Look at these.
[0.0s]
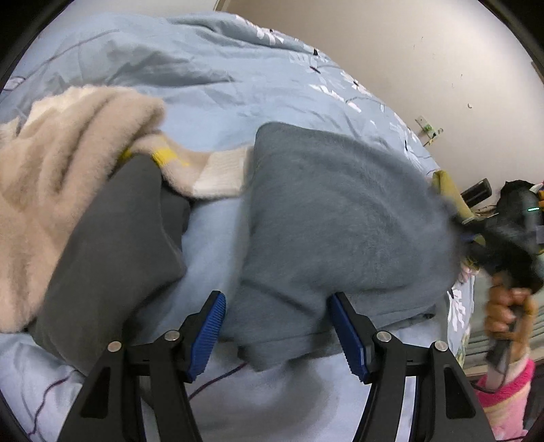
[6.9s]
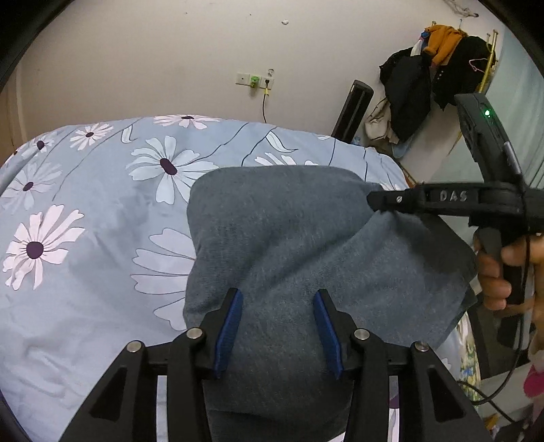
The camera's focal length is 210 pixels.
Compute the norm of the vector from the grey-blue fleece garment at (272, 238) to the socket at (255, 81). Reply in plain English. Just about 1499 mm.
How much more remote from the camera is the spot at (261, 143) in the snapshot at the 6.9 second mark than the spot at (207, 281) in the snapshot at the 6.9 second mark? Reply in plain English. I'd say 329 mm.
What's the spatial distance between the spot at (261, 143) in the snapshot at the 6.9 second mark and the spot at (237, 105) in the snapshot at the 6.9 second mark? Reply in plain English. My estimate is 1153 mm.
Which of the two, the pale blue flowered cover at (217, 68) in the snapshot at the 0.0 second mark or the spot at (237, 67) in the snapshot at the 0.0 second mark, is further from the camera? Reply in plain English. I think the spot at (237, 67) in the snapshot at the 0.0 second mark.
